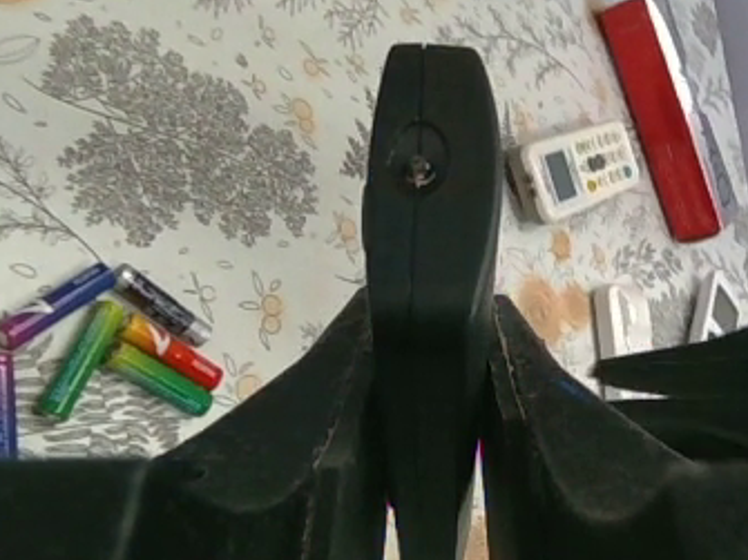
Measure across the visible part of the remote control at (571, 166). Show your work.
Physical size ≈ 4.8 cm
Opposite edges: (561, 135), (586, 209)
Size in the image = sqrt((586 - 561)^2 + (209 - 135)^2) = 78 px
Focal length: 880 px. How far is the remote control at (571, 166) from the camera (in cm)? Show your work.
Distance from the camera = focal length * physical size / size in the image = 880 * 4.8 / 78 = 54.2 cm
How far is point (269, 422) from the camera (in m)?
0.089
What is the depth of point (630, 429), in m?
0.088
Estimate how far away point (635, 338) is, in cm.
56.0
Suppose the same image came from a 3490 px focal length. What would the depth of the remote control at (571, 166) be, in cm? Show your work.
Distance from the camera = focal length * physical size / size in the image = 3490 * 4.8 / 78 = 214.8 cm
